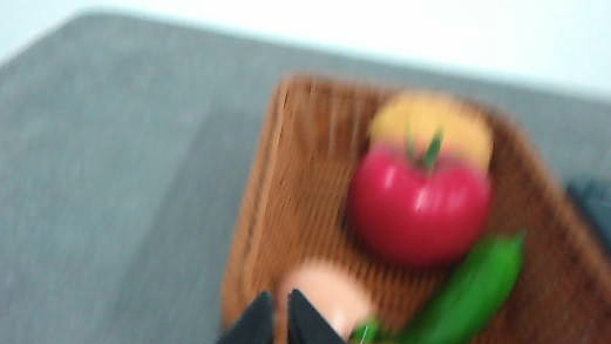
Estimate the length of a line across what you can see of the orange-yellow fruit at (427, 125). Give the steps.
True size ≈ 9.4 cm
Opposite edges: (377, 113), (493, 141)
Size in pixels = √((493 − 377)² + (141 − 113)²) = 119 px
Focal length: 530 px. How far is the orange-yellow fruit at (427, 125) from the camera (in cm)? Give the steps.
Distance = focal length × true size / size in pixels = 530 × 9.4 / 119 = 41.9 cm
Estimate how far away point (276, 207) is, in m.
0.315
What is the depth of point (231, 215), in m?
0.383
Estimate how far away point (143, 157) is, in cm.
43.1
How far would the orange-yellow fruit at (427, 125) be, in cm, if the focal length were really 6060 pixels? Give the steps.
Distance = focal length × true size / size in pixels = 6060 × 9.4 / 119 = 478.7 cm
